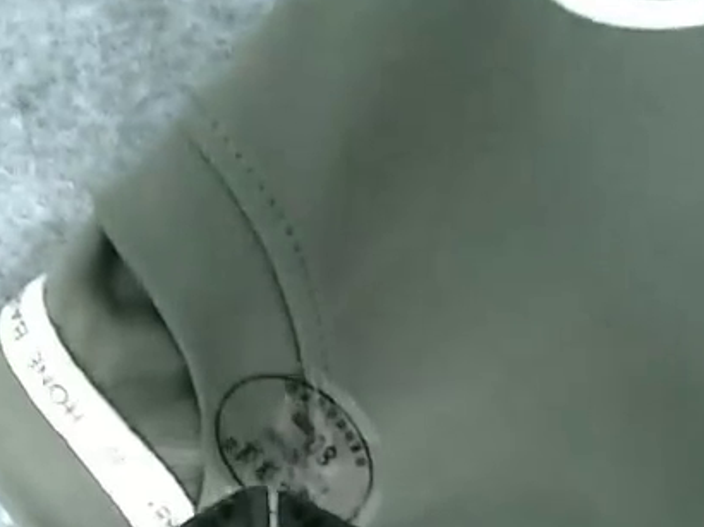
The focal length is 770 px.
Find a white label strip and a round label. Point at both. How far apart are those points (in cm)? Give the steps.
White label strip: at (129, 471), depth ≈ 13.3 cm
Round label: at (285, 436), depth ≈ 13.5 cm
Gap in the image plane ≈ 2.7 cm
Depth gap = 13.5 - 13.3 = 0.2 cm
Total distance = sqrt(gap in the image plane^2 + depth gap^2) = sqrt(2.7^2 + 0.2^2) = 2.7 cm
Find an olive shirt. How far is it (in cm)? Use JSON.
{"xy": [491, 268], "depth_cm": 12.6}
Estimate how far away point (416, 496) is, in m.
0.138
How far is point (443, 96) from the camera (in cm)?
11.8
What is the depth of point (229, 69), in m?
0.123
